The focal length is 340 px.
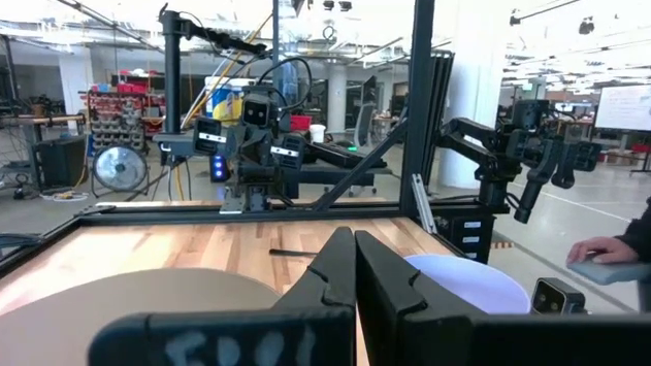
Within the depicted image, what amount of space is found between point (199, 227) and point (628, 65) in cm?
457.9

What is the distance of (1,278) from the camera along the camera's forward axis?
0.39 meters

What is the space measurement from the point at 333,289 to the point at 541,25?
463.6 cm

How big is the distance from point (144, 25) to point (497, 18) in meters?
3.72

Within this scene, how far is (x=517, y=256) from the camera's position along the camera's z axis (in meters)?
1.86

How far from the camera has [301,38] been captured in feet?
12.12

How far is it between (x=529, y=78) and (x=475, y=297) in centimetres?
442.6

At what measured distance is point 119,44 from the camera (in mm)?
3605

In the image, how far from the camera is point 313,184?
0.77 metres

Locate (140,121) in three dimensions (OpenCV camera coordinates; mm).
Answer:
(-1926, -644, 3471)

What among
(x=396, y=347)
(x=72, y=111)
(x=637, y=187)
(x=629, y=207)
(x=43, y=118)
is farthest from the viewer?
(x=72, y=111)

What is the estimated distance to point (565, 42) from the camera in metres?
3.58

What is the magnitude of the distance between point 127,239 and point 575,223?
2.72 meters

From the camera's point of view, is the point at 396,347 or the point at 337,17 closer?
the point at 396,347

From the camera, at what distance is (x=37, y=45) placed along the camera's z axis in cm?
360.2

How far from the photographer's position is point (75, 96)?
12.323ft

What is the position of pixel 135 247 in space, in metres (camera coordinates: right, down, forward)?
(-0.260, 0.089, 0.454)

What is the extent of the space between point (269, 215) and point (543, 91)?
430.9 centimetres

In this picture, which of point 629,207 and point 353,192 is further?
point 629,207

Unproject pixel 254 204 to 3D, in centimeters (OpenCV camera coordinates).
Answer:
(-12.7, 3.9, 59.7)

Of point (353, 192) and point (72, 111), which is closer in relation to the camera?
point (353, 192)

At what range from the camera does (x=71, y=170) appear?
314.1 centimetres

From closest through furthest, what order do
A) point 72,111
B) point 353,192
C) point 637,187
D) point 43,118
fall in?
point 353,192, point 637,187, point 43,118, point 72,111
